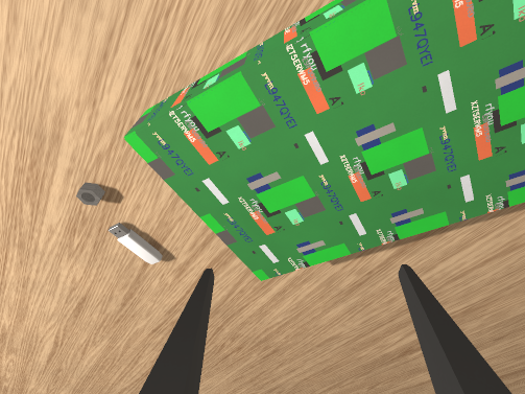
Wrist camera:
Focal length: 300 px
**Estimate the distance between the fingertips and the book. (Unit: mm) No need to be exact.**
96mm

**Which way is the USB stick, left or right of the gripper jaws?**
left

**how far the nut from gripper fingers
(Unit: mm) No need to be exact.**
204mm

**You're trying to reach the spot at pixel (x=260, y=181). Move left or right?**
left

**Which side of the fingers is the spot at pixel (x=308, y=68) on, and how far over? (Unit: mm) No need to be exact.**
right: 4mm

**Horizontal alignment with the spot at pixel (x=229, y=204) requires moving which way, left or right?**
left

